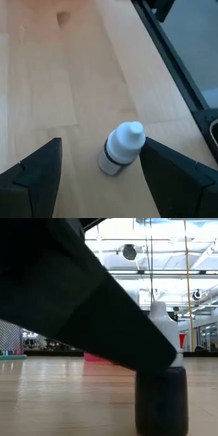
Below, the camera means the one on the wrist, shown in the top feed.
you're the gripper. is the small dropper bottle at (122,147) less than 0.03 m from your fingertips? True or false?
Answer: True
